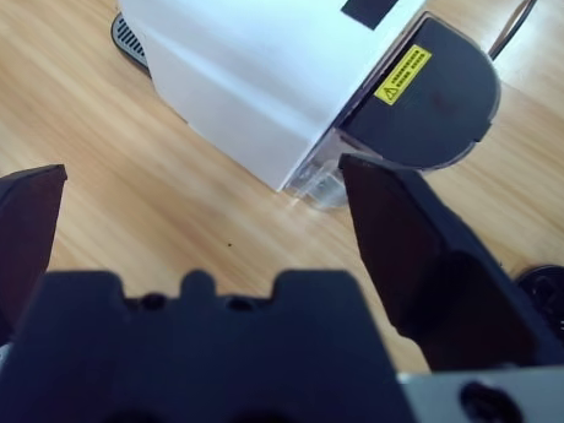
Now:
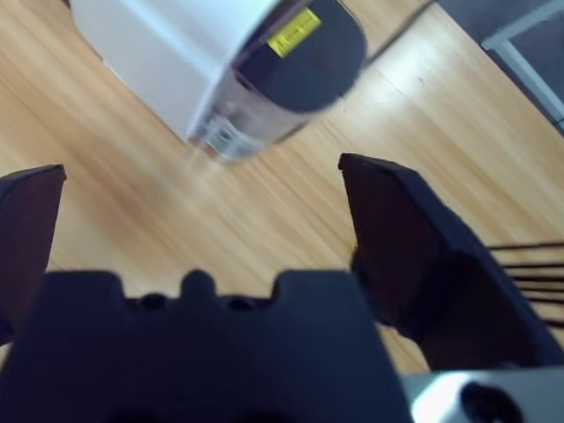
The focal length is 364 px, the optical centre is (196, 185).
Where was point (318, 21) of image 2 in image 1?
[427, 54]
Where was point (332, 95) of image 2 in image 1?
[466, 141]
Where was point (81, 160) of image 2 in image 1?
[178, 225]
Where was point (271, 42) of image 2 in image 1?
[377, 91]
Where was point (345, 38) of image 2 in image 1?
[466, 69]
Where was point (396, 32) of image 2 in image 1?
[507, 29]
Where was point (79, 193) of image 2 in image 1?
[179, 259]
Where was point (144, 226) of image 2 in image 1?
[249, 288]
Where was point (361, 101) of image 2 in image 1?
hidden
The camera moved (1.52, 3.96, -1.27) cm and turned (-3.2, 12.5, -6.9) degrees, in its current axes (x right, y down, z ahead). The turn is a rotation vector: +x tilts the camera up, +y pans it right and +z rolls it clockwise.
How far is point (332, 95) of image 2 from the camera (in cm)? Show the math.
Match in image 1: (466, 141)
Lens distortion: small
Without the rotation = (466, 141) rotated by (3.2, -12.5, 6.9) degrees = (364, 151)
Parallax in y = 151 − 95 = 56 px
Pixels from centre = 151 − 185 = -34 px
Depth = (focal length × move down − pixels from centre × move ahead) / parallax = (364 × 3.96 − (-34) × (-1.27)) / 56 = (1441.44 − 43.18) / 56 = 1398.26 / 56 = 25.0 cm
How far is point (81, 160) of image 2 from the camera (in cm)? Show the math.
Match in image 1: (178, 225)
Lens distortion: small
Without the rotation = (178, 225) rotated by (3.2, -12.5, 6.9) degrees = (93, 198)
Parallax in y = 198 − 160 = 38 px
Pixels from centre = 198 − 185 = 13 px
Depth = (focal length × move down − pixels from centre × move ahead) / parallax = (364 × 3.96 − 13 × (-1.27)) / 38 = (1441.44 − (-16.51)) / 38 = 1457.95 / 38 = 38.4 cm
